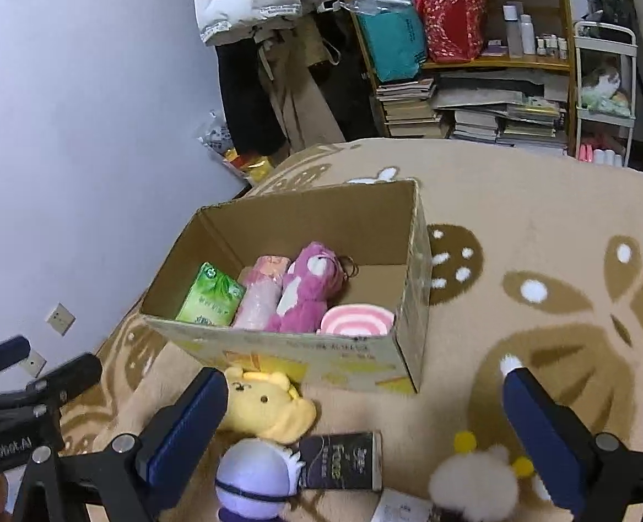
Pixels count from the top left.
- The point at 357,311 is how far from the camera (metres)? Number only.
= 0.268
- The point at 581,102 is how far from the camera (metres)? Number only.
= 0.715
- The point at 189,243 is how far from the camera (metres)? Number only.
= 0.357
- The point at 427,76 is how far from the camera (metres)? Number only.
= 1.000
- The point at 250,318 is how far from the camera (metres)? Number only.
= 0.344
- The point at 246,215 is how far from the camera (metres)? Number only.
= 0.357
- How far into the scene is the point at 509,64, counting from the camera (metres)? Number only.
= 0.805
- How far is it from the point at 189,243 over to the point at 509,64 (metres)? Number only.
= 1.031
